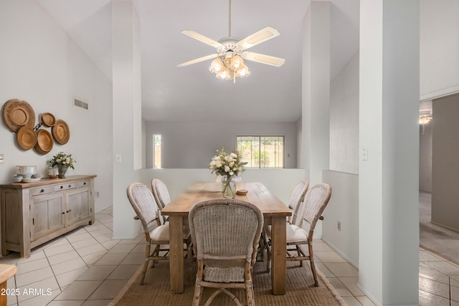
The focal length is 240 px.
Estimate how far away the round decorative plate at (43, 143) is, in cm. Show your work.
Endpoints: (43, 128), (43, 155)
True size: about 39.5 cm
Size in the image = 155 - 128 = 27 px
Depth = focal length * true size / size in the image = 240 * 39.5 / 27 = 351.1 cm
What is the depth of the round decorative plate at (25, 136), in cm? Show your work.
Endpoints: (26, 125), (26, 150)
True size: about 34.1 cm
Size in the image = 150 - 125 = 25 px
Depth = focal length * true size / size in the image = 240 * 34.1 / 25 = 327.4 cm
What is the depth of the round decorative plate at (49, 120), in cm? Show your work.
Endpoints: (40, 119), (55, 119)
True size: about 23.0 cm
Size in the image = 55 - 40 = 15 px
Depth = focal length * true size / size in the image = 240 * 23.0 / 15 = 368.0 cm
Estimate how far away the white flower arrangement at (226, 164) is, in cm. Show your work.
Endpoints: (209, 163), (247, 163)
True size: about 37.8 cm
Size in the image = 247 - 209 = 38 px
Depth = focal length * true size / size in the image = 240 * 37.8 / 38 = 238.7 cm
